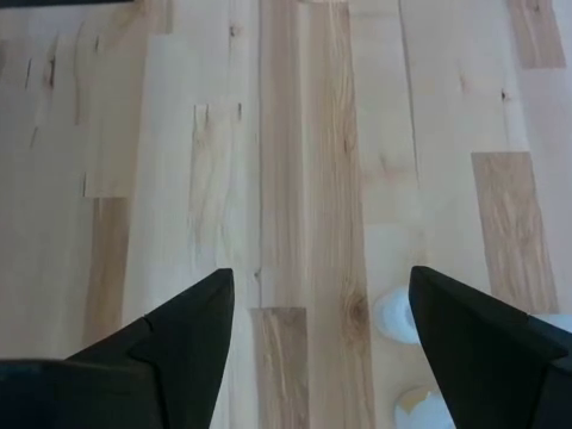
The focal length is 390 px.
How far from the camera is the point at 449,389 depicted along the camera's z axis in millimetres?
85

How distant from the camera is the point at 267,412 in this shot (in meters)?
0.26

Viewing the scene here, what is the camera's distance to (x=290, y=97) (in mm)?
320

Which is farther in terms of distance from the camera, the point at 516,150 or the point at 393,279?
the point at 516,150

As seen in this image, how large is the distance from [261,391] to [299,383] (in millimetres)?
26

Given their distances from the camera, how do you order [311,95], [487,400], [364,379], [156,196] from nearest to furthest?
[487,400] → [364,379] → [156,196] → [311,95]

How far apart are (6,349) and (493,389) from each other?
1.036 ft

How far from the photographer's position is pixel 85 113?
31.9cm

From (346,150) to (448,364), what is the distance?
0.775 ft

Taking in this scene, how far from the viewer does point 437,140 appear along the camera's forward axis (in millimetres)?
307

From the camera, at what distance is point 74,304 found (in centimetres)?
27.7

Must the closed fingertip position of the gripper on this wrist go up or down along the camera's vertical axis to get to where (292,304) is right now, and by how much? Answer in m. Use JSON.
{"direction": "down", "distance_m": 0.044}

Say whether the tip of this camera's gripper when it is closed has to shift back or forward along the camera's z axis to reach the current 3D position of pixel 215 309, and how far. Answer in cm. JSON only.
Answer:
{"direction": "back", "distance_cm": 2.4}

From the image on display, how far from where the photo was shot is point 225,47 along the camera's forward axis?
0.33 metres

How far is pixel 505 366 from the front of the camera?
0.07 metres

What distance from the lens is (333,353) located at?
265 mm

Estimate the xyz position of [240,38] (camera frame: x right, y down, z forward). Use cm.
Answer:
(-4.0, -15.3, 33.6)

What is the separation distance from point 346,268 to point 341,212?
42 mm

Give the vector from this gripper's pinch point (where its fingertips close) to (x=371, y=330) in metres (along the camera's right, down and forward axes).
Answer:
(0.050, 0.061, 0.160)

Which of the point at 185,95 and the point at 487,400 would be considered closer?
the point at 487,400

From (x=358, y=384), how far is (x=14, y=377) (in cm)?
25.7

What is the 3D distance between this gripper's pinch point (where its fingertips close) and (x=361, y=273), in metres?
0.18

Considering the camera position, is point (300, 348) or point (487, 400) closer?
point (487, 400)

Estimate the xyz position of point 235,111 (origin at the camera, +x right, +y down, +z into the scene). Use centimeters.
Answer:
(-4.1, -8.4, 31.7)

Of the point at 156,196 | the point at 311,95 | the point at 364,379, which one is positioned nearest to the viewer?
the point at 364,379

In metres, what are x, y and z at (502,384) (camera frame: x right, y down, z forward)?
(0.038, 0.030, 0.067)

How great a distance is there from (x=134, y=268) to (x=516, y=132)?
316mm
